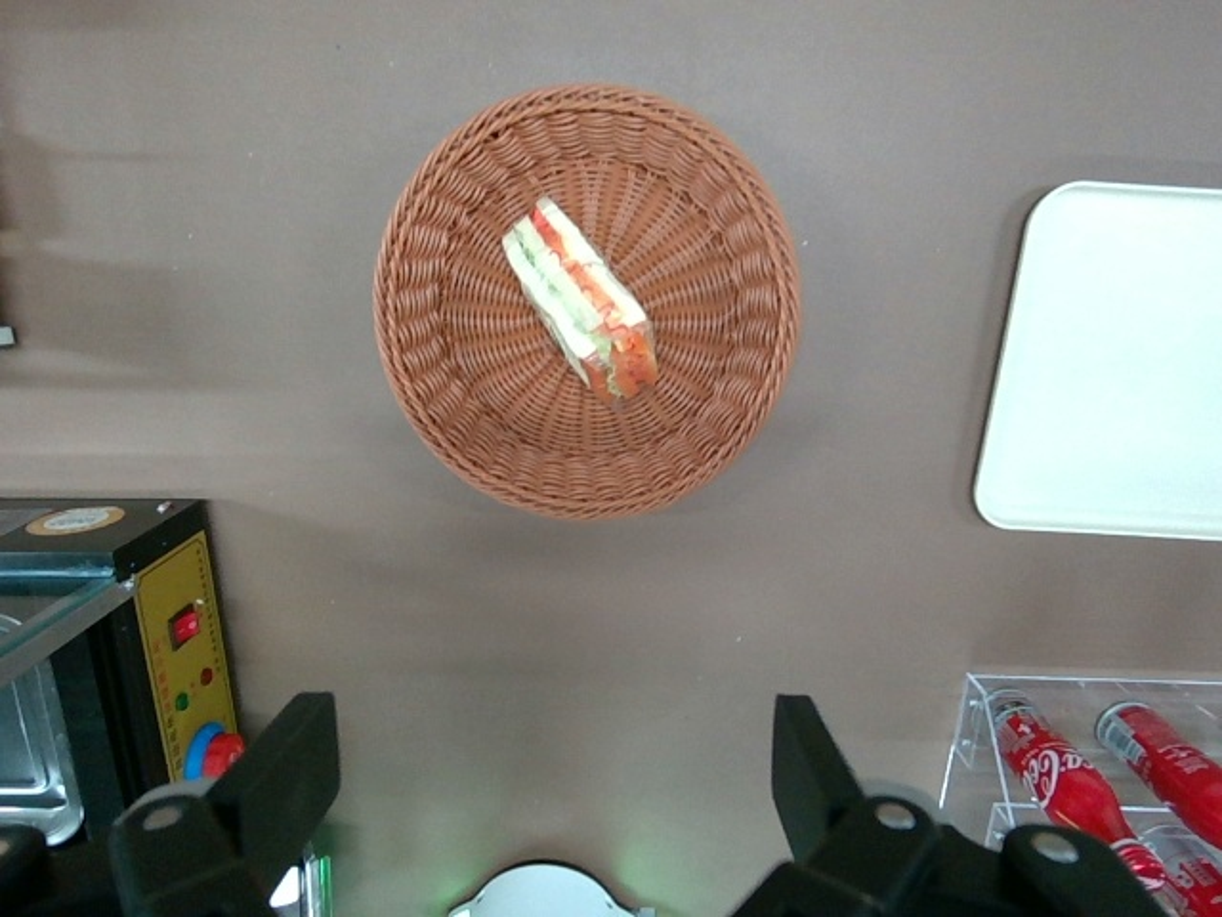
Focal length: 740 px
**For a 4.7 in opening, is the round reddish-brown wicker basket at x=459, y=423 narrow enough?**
No.

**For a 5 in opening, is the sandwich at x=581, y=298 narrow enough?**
Yes.

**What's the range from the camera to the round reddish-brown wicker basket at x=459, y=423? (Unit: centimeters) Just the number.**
55.4

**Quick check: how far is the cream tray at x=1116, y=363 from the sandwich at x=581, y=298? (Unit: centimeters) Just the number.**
42.3

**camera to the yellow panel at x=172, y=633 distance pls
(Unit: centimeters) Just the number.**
55.4

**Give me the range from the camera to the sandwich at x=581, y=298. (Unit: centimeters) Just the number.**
45.9

